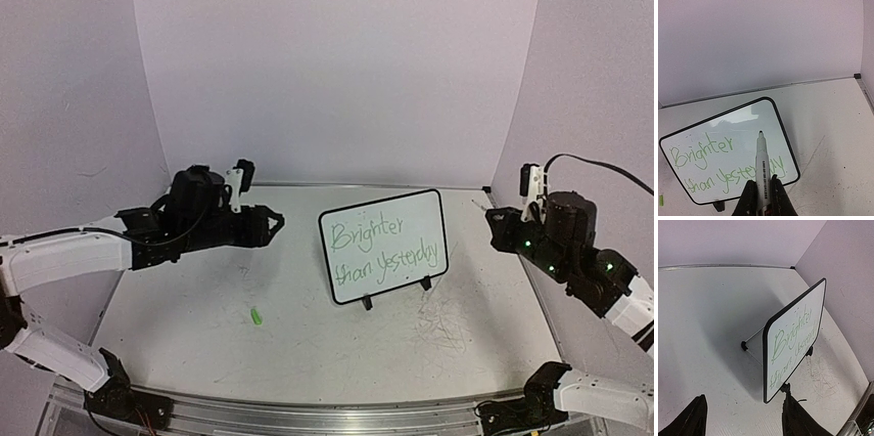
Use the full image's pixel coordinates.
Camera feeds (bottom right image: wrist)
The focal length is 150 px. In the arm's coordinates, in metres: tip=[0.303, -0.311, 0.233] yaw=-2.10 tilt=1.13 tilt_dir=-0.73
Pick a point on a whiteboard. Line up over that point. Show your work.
Whiteboard: at (794, 339)
Going straight down, the gripper lands at: (700, 414)
Offset right in the picture ≈ 0.152 m
Offset up in the picture ≈ 0.143 m
Picture right, in the arm's axes = (cos(yaw), sin(yaw)) = (cos(-2.10), sin(-2.10)) = (-0.505, -0.863)
Picture up, in the arm's axes = (-sin(yaw), cos(yaw)) = (0.863, -0.505)
Move = offset right * picture right + offset up * picture up = 0.152 * (-0.505, -0.863) + 0.143 * (0.863, -0.505) = (0.047, -0.203) m
Target = tip + move = (0.303, -0.311) + (0.047, -0.203) = (0.350, -0.514) m
Length of the move = sqrt(0.047^2 + (-0.203)^2) = 0.208 m
Lined up to begin with (within 0.02 m)? 0.208 >= 0.02, so no
